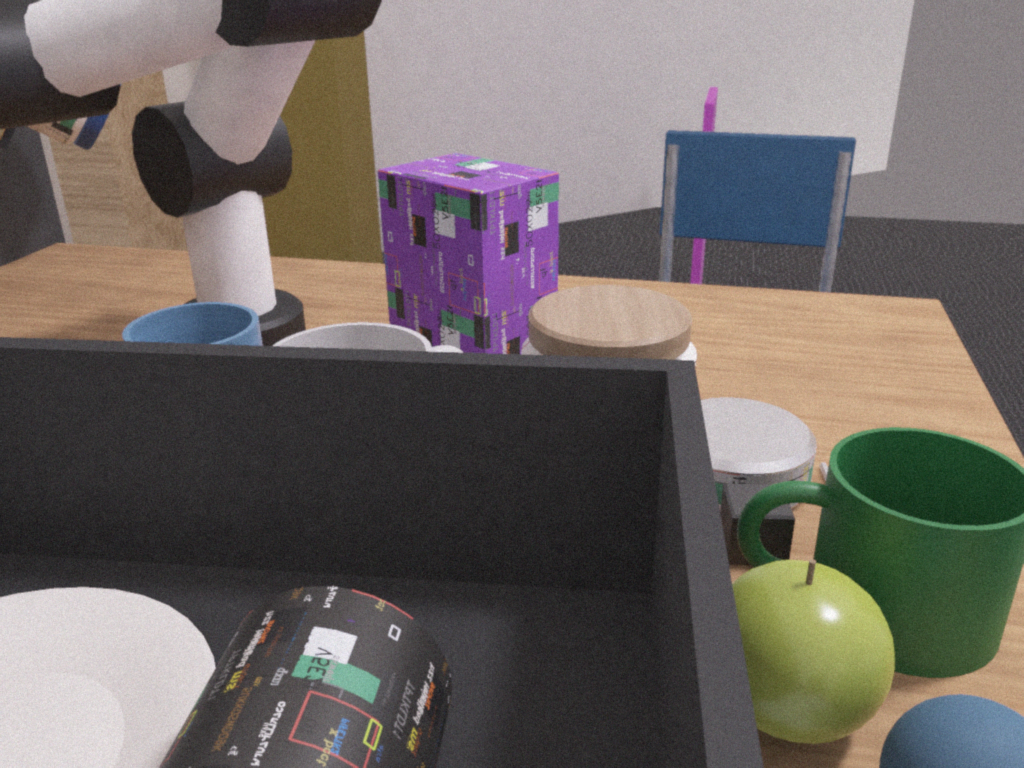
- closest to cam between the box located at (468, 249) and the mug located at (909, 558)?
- The mug
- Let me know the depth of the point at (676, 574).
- About 11 in
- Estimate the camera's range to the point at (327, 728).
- About 10 in
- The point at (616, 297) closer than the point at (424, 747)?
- No
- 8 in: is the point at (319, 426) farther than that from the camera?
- Yes
